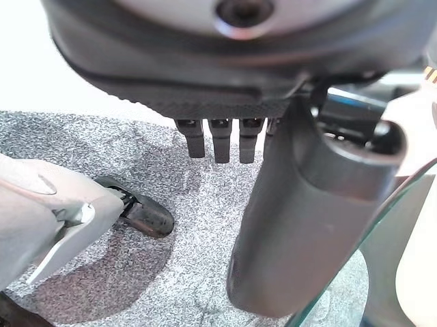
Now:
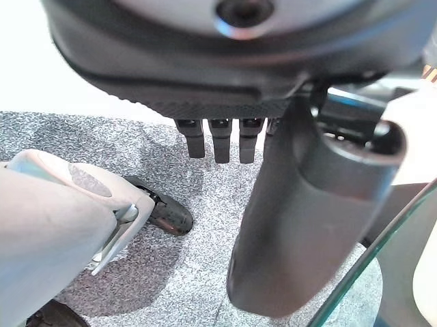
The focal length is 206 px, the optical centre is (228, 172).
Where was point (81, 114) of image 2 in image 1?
[50, 112]
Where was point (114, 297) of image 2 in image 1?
[90, 304]
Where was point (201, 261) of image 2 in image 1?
[183, 264]
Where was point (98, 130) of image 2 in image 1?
[69, 128]
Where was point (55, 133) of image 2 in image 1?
[22, 132]
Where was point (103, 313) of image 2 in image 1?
[79, 321]
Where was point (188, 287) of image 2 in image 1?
[170, 291]
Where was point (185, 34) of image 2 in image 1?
on the gripper
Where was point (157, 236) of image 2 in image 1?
[135, 238]
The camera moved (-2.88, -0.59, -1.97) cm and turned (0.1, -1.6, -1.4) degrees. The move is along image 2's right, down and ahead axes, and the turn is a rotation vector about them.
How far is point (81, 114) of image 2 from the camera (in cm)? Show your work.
In image 1: (50, 112)
Lens distortion: small
Corrected for the turn = (50, 112) rotated by (-0.1, 1.6, 1.4) degrees = (61, 110)
Shift in x = 61 - 81 = -20 px
Pixels from centre = 61 - 228 = -167 px
Depth = (focal length · move right - pixels from centre · move ahead) / shift = (206 · (-2.88) - (-167) · (-1.97)) / (-20) = (-593.28 - 328.99) / (-20) = -922.27 / (-20) = 46.1 cm
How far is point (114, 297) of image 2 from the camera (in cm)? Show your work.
In image 1: (90, 304)
Lens distortion: small
Corrected for the turn = (90, 304) rotated by (-0.1, 1.6, 1.4) degrees = (95, 299)
Shift in x = 95 - 114 = -19 px
Pixels from centre = 95 - 228 = -133 px
Depth = (focal length · move right - pixels from centre · move ahead) / shift = (206 · (-2.88) - (-133) · (-1.97)) / (-19) = (-593.28 - 262.01) / (-19) = -855.29 / (-19) = 45.0 cm
